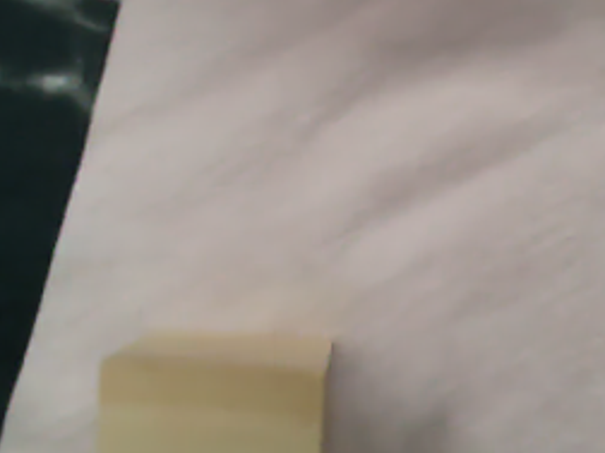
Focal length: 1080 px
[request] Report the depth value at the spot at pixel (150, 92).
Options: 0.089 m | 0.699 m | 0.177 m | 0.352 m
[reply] 0.352 m
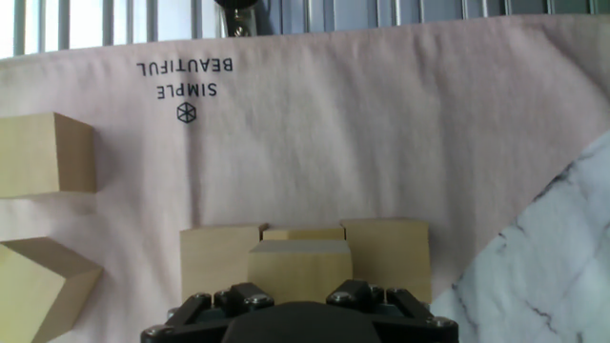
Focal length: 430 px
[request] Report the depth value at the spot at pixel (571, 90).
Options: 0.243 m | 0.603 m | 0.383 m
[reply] 0.383 m
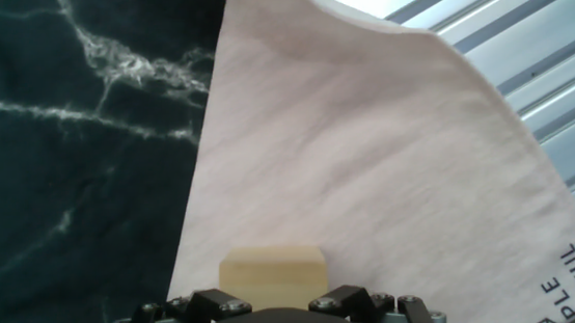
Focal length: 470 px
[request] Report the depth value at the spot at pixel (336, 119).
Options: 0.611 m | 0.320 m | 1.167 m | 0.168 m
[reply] 0.320 m
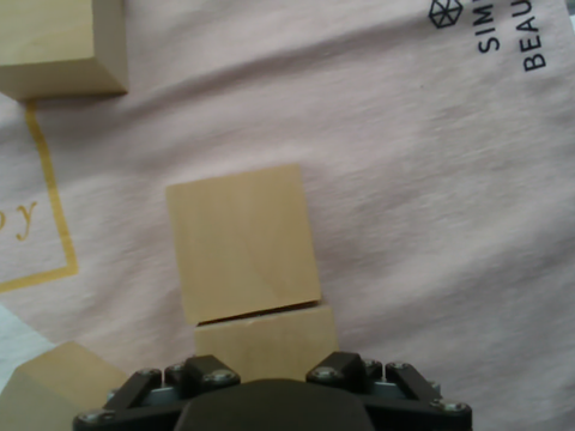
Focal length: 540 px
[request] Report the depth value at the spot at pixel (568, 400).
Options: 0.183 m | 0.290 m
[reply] 0.290 m
